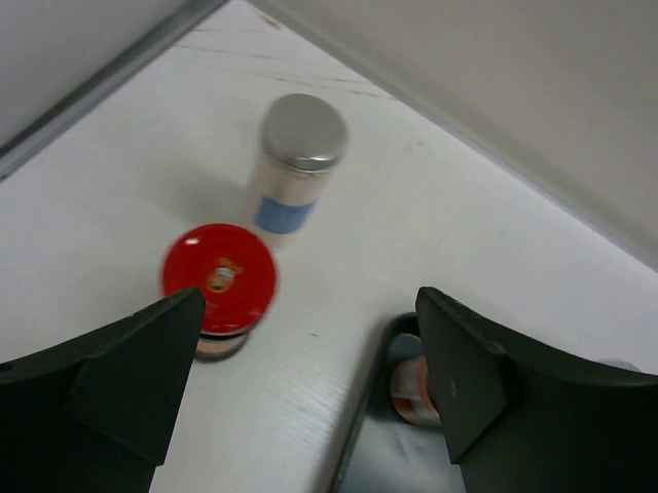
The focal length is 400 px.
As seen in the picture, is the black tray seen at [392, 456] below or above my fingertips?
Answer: Below
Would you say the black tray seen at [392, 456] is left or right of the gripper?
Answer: right
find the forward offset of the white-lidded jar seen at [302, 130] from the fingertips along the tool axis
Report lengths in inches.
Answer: 5.8
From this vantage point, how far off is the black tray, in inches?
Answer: 13.7
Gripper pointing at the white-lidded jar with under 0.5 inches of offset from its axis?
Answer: No
